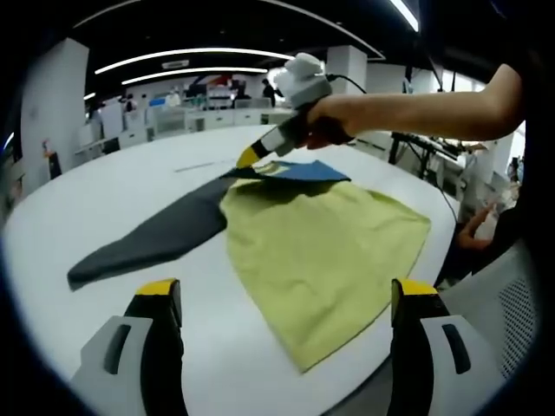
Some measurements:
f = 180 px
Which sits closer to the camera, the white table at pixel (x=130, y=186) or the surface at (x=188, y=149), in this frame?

The white table at pixel (x=130, y=186) is closest.

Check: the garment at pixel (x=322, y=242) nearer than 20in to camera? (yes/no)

Yes

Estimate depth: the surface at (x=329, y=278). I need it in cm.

It's about 20.3cm away.

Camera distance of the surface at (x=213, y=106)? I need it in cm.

That's 476.7cm.

